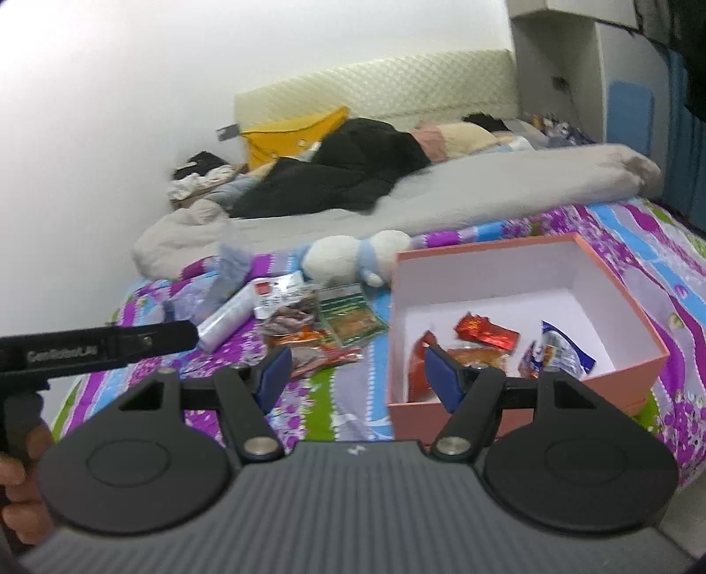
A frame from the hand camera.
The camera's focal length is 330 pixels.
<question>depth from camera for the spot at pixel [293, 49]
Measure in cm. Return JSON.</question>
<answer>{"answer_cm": 168.8}</answer>
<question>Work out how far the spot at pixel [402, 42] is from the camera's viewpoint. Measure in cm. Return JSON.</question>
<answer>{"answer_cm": 164.5}</answer>
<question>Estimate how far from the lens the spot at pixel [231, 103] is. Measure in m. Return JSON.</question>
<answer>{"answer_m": 1.864}</answer>
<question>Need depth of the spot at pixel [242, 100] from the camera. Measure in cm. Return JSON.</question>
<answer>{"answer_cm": 181.5}</answer>
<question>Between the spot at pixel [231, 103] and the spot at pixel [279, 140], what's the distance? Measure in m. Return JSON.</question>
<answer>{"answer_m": 0.526}</answer>
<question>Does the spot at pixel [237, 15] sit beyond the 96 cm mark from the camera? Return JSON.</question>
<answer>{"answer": true}</answer>
